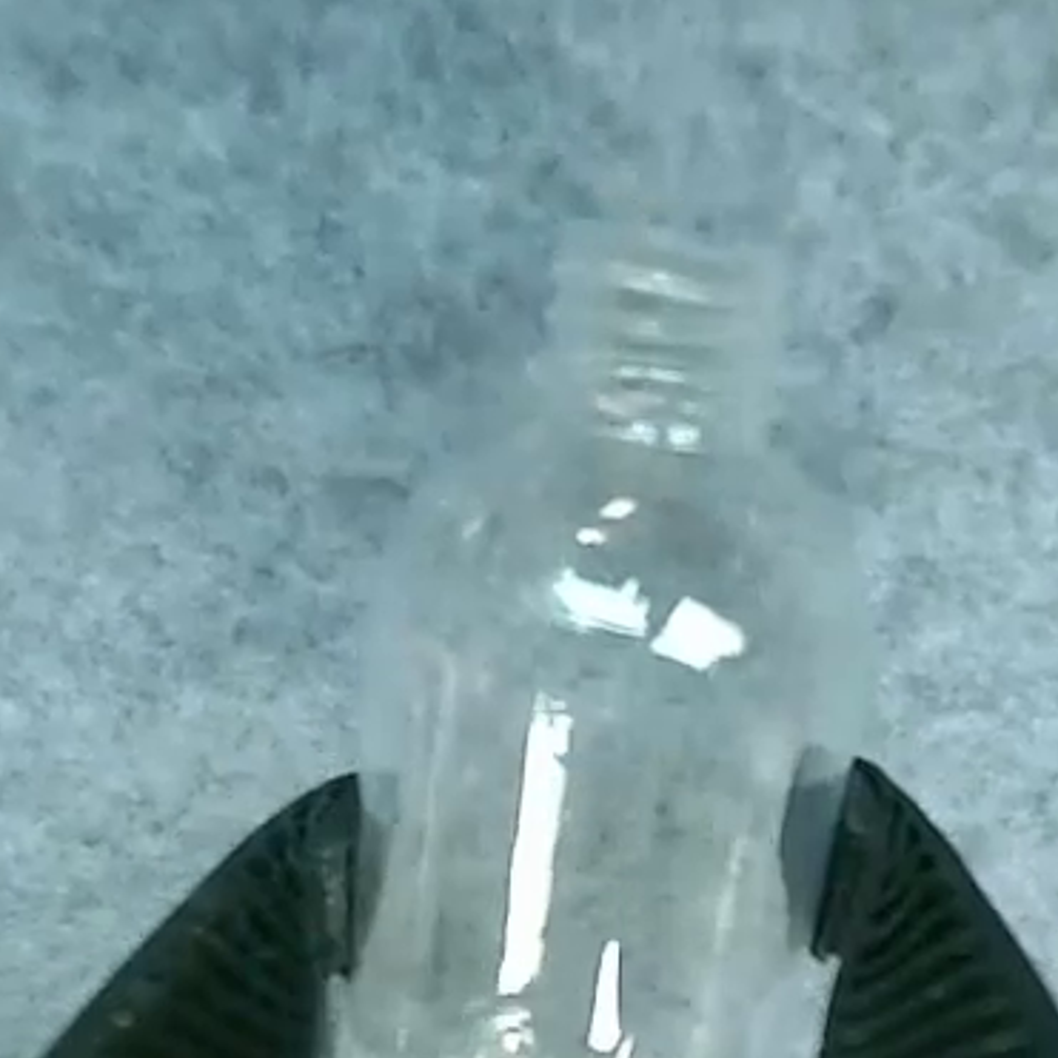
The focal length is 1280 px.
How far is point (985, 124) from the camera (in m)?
0.105
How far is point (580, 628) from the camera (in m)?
0.119
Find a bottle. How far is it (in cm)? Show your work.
Location: (614, 685)
Endpoints: (365, 733), (843, 770)
Apparent span = √((843 − 365)² + (770 − 733)²) = 479 px
Actual span ≈ 4.7 cm
Depth = focal length × actual span / apparent span = 1280 × 4.7 / 479 = 12.6 cm
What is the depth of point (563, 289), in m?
0.112
